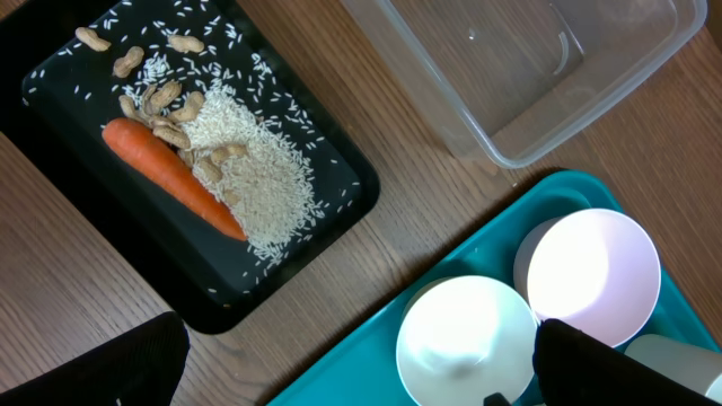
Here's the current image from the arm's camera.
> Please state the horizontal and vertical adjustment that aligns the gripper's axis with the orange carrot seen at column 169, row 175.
left 0.150 m; down 0.033 m
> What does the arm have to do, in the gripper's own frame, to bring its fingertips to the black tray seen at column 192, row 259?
left 0.144 m; down 0.108 m; forward 0.187 m
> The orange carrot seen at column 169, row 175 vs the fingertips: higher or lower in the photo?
higher
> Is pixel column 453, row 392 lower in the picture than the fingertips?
yes
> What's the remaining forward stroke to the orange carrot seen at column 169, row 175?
0.195 m
